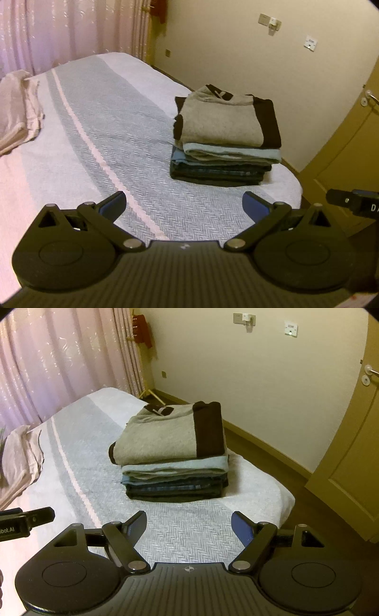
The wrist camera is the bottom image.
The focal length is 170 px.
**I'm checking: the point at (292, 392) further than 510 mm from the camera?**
Yes.

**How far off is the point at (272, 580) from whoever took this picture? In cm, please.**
~4.2 cm.

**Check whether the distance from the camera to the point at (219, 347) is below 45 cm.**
No.

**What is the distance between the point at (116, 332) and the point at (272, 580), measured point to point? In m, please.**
~1.820 m.

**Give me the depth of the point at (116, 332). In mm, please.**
~1194 mm.

